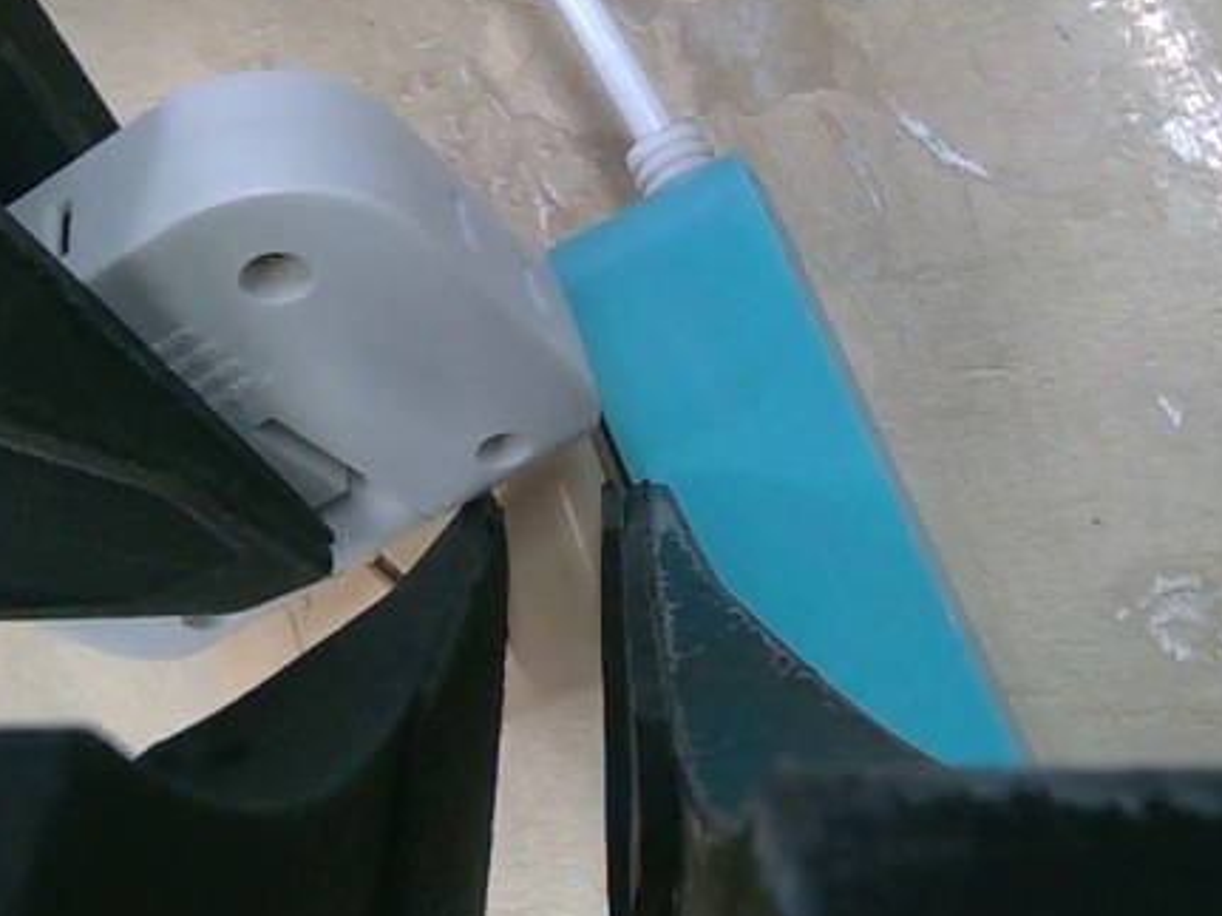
Pulled directly away from the camera, would the teal power strip lead the way ahead of the white plug? Answer: yes
Counting pixel columns from the left edge, does the white plug come before the middle column? Answer: yes
If the white plug were picked up and set down right beside the teal power strip, would it have moved mostly toward the camera or away from the camera? Answer: away from the camera
To push the teal power strip away from the white plug, should I put my hand on the right or left side of the teal power strip, as seen from the camera? Answer: left
